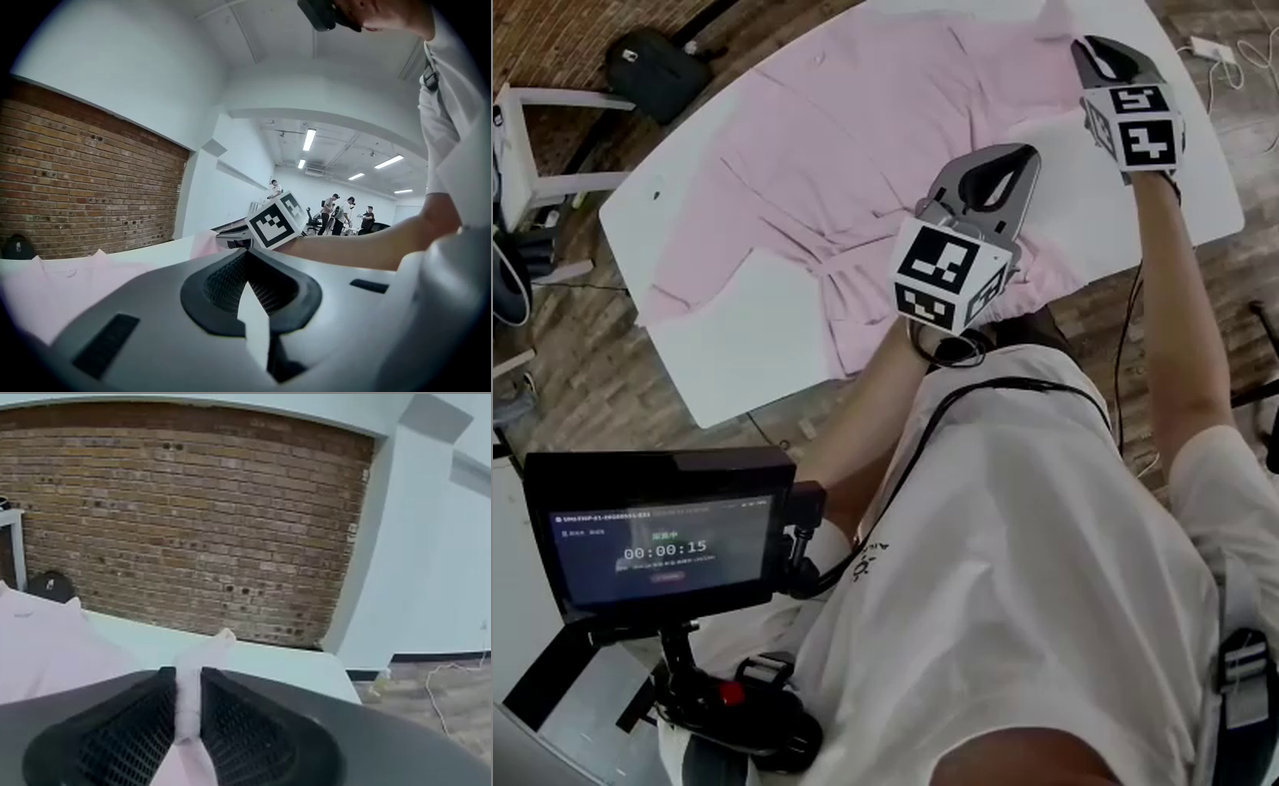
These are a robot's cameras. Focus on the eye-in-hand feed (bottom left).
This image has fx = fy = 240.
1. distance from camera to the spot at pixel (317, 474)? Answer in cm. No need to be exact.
124 cm.
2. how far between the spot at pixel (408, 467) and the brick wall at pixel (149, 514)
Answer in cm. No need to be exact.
140 cm.
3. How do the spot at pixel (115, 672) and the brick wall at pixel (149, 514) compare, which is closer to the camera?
The spot at pixel (115, 672).
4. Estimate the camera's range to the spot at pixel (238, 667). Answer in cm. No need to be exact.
38 cm.
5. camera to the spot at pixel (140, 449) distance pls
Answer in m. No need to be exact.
1.07 m.
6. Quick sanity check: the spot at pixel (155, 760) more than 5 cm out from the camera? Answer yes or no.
Yes.
